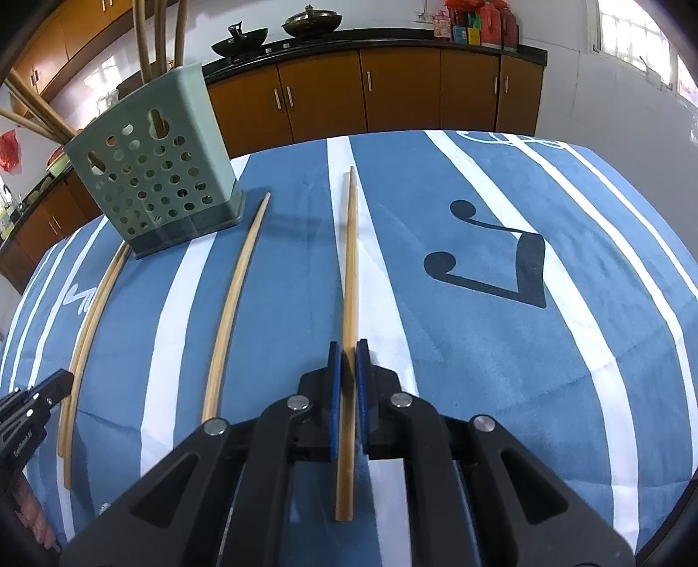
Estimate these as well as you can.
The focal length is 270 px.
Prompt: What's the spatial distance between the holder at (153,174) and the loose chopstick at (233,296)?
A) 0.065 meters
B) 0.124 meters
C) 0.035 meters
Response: B

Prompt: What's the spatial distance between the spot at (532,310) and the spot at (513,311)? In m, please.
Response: 0.014 meters

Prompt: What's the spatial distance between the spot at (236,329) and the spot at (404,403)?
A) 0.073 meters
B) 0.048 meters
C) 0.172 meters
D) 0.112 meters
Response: D

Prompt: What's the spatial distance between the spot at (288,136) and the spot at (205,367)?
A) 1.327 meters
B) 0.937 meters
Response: A

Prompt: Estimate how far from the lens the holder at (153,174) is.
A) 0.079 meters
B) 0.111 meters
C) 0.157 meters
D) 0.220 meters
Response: C

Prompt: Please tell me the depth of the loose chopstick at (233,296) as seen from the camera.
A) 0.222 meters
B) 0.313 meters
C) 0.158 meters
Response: C

